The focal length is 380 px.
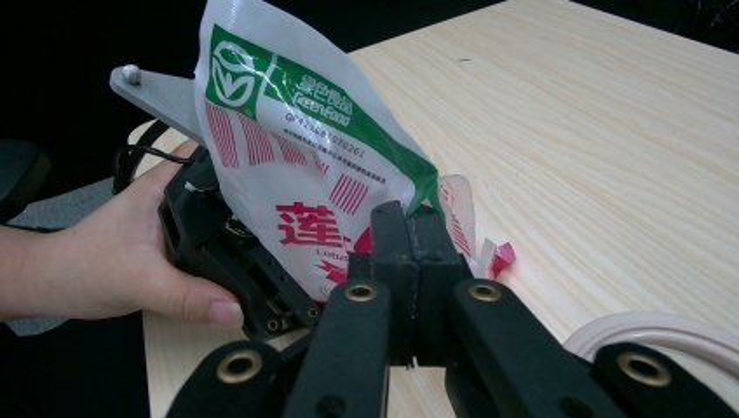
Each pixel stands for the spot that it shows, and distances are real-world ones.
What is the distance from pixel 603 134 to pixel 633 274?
144 mm

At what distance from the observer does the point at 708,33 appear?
1.40m

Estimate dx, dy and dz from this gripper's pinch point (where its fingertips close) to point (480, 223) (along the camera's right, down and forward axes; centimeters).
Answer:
(7.2, 0.5, 16.4)

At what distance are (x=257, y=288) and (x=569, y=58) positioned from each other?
1.375 feet

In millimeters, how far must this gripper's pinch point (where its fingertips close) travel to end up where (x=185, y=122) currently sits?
86

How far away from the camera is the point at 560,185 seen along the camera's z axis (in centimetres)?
29.3

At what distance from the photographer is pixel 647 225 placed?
25.9 cm

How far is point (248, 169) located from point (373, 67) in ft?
1.24

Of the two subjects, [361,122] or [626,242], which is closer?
[361,122]

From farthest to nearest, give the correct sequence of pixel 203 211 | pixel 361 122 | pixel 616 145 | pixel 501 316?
1. pixel 616 145
2. pixel 203 211
3. pixel 361 122
4. pixel 501 316

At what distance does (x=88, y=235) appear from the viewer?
196mm

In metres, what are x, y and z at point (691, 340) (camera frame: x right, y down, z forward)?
(0.101, 0.041, 0.118)

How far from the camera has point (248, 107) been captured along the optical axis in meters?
0.10

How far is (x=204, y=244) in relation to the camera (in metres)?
0.18

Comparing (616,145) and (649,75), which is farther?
(649,75)

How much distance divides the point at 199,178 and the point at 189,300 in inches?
2.30

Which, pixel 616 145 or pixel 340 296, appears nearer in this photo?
pixel 340 296

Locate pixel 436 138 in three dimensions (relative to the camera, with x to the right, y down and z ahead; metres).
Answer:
(0.062, -0.064, 0.349)

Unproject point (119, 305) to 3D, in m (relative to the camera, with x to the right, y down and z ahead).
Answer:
(-0.126, 0.049, 0.190)

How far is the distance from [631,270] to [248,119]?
0.813ft

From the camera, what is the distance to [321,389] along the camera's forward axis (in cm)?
4.9

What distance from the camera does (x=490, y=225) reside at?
0.27 m

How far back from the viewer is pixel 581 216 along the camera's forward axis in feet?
0.89

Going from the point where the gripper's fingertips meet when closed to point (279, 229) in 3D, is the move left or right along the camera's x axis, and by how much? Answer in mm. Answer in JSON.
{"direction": "left", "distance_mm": 40}

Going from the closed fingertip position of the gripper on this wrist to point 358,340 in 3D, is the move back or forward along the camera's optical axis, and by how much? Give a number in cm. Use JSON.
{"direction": "back", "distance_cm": 5.4}

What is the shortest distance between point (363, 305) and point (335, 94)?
0.06 meters

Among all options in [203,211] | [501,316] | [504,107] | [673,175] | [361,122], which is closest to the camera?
[501,316]
